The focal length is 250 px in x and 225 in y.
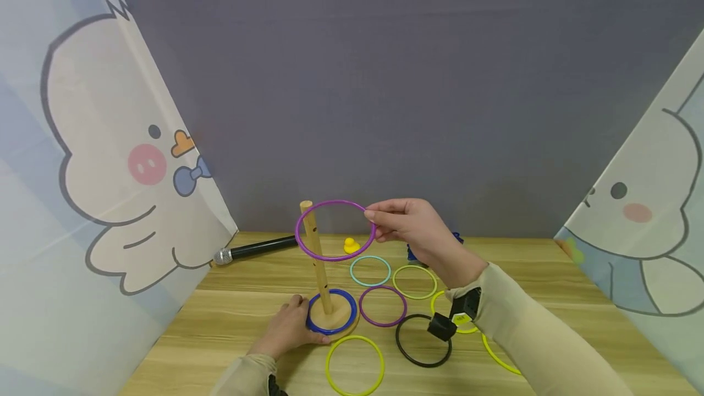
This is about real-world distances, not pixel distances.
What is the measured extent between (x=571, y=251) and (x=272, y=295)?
811 mm

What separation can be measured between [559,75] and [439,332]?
1899 mm

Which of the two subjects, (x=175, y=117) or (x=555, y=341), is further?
(x=175, y=117)

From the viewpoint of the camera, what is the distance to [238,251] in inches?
28.35

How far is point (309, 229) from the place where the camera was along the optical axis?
1.331ft

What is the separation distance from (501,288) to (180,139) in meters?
0.678

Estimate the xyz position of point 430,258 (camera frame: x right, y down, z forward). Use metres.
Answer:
(0.093, 0.081, 0.302)

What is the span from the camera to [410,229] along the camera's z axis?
31.3cm

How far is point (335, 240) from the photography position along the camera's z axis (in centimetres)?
79.4

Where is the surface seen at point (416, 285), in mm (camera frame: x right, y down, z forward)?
(155, 241, 617)

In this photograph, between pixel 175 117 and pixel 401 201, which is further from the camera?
pixel 175 117

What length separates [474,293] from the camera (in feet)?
0.915

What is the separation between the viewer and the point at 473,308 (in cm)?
27.7

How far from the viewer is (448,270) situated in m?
0.295

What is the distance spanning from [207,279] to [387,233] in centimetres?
56.1

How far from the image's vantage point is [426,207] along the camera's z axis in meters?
0.331

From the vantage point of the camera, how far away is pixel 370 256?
0.716 metres

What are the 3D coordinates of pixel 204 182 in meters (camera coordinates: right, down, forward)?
(-0.398, -0.046, 0.659)

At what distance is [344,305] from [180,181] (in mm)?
487

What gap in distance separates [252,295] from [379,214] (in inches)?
17.97
